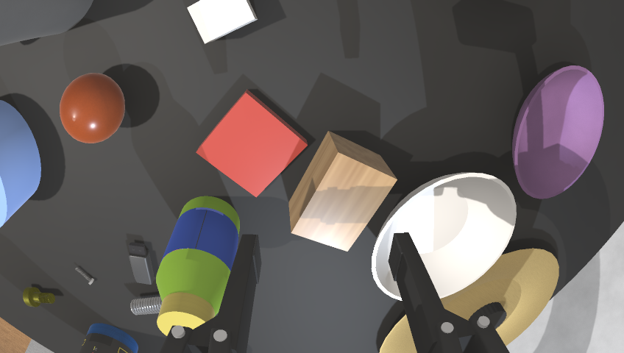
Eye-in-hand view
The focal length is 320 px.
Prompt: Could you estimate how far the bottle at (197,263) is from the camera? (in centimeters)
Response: 15.8 centimetres.

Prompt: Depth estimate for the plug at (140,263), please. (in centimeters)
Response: 22.7 centimetres.

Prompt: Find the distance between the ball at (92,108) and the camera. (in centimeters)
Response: 14.0 centimetres.

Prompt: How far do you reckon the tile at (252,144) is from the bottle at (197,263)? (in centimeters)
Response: 7.9 centimetres.

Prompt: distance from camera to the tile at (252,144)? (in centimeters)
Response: 19.2 centimetres.

